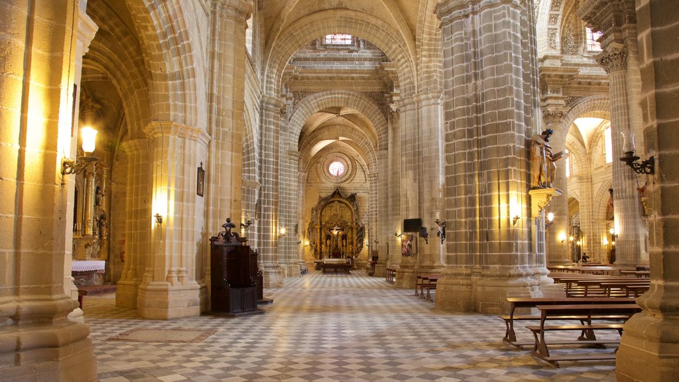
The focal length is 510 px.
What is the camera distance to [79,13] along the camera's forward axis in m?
7.00

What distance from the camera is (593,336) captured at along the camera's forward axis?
8078 millimetres

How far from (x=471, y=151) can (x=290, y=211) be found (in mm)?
23542

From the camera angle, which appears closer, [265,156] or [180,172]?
[180,172]

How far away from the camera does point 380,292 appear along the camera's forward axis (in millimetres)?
19000

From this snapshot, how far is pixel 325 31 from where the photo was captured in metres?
23.8

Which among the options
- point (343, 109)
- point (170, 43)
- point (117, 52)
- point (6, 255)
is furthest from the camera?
point (343, 109)

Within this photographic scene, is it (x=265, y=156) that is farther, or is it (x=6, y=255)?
(x=265, y=156)

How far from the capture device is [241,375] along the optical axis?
6289 mm

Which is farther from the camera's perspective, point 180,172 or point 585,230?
point 585,230

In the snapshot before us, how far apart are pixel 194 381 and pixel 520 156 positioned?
9119 millimetres

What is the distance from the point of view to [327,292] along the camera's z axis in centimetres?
1952

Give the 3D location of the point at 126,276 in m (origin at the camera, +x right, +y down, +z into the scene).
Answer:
(-5.60, 2.26, 13.54)

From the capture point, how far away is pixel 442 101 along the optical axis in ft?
69.4

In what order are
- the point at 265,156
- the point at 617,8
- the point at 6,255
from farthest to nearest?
the point at 265,156
the point at 617,8
the point at 6,255

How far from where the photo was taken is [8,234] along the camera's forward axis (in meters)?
4.74

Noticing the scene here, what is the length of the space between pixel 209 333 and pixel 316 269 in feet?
110

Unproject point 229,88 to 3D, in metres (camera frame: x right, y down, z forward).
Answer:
(-2.91, -2.72, 13.66)

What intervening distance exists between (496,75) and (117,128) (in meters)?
15.1

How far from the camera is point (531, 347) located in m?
7.77

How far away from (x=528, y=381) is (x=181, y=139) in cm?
901

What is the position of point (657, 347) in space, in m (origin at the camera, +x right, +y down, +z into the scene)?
(2.95, 1.45, 4.77)

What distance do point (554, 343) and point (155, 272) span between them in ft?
27.3
